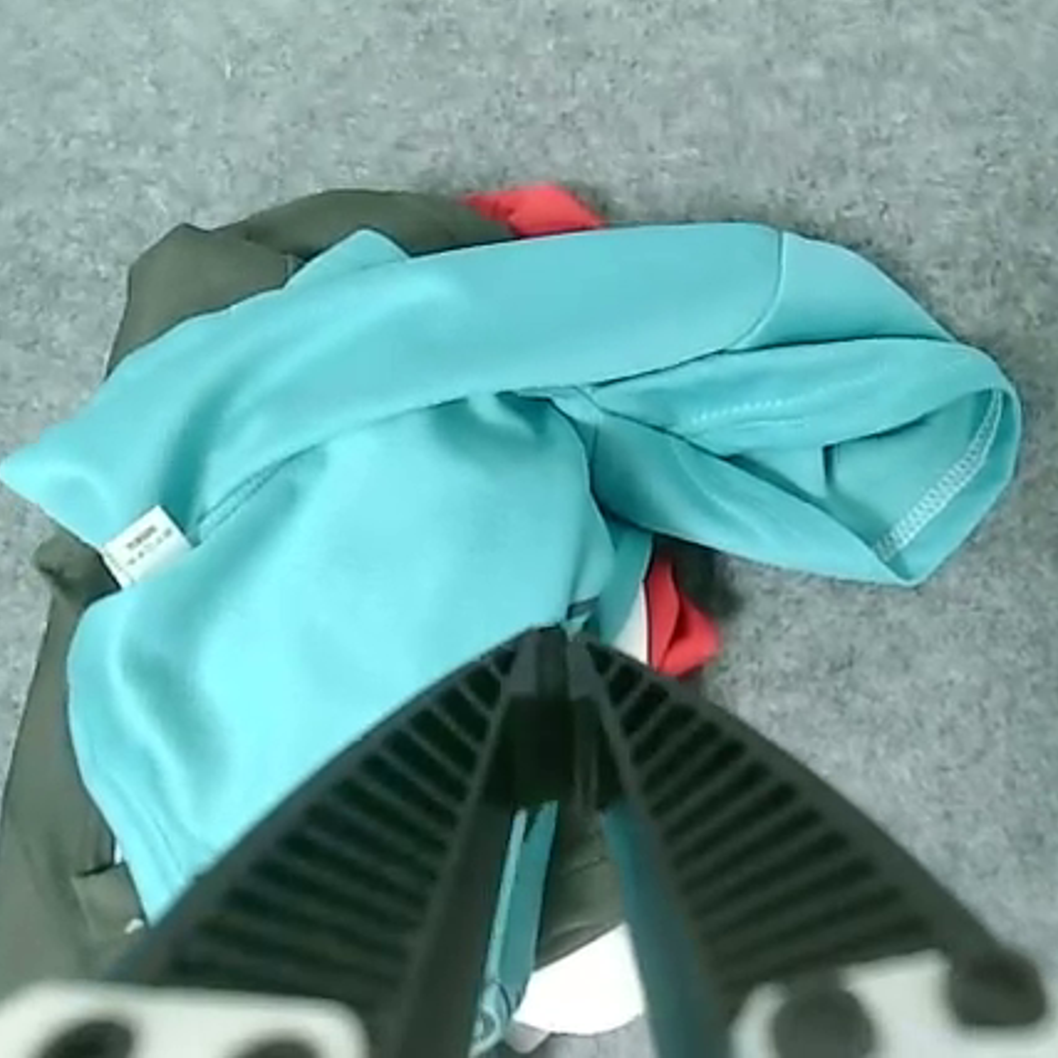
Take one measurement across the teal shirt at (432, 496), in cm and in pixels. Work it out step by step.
True size ≈ 21.2 cm
Edges: (69, 655), (903, 292)
Size in the image = √((903 - 69)² + (655 - 292)²) = 910 px
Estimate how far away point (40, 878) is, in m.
0.275
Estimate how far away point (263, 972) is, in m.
0.081
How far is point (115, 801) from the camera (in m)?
0.227
